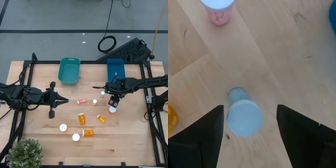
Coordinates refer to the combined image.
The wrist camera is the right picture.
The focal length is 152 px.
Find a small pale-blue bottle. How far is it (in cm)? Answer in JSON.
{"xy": [244, 118], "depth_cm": 10.7}
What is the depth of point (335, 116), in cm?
18.3
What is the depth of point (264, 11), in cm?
15.3
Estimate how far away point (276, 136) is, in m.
0.18
